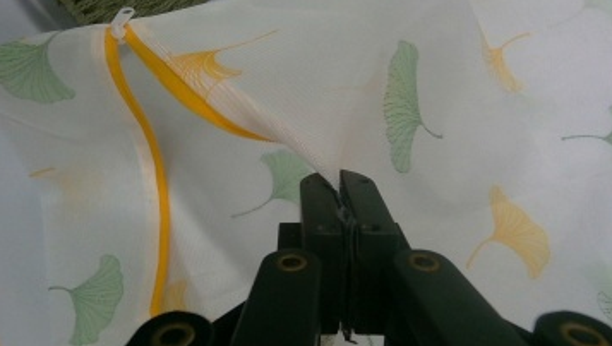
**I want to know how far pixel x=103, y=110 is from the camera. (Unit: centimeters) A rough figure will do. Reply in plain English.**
The camera sees pixel x=103, y=110 at a depth of 26 cm.

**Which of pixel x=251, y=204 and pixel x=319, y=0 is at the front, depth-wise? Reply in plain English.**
Comparing pixel x=251, y=204 and pixel x=319, y=0, the smaller distance from the camera belongs to pixel x=251, y=204.

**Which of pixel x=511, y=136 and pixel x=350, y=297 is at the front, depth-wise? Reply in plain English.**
Of pixel x=511, y=136 and pixel x=350, y=297, the shallower in depth is pixel x=350, y=297.

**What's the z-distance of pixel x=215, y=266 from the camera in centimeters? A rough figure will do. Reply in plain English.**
Pixel x=215, y=266 has a depth from the camera of 23 cm.

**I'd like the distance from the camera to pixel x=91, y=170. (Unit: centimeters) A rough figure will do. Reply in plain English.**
The photo places pixel x=91, y=170 at a depth of 26 cm.

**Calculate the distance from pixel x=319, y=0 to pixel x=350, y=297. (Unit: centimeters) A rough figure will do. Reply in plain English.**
As the crow flies, pixel x=319, y=0 to pixel x=350, y=297 is 27 cm.

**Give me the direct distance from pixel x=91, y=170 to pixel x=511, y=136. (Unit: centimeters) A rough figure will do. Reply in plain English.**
The direct distance between pixel x=91, y=170 and pixel x=511, y=136 works out to 30 cm.

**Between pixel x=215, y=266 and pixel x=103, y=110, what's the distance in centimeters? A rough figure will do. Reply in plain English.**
The straight-line distance between pixel x=215, y=266 and pixel x=103, y=110 is 14 cm.

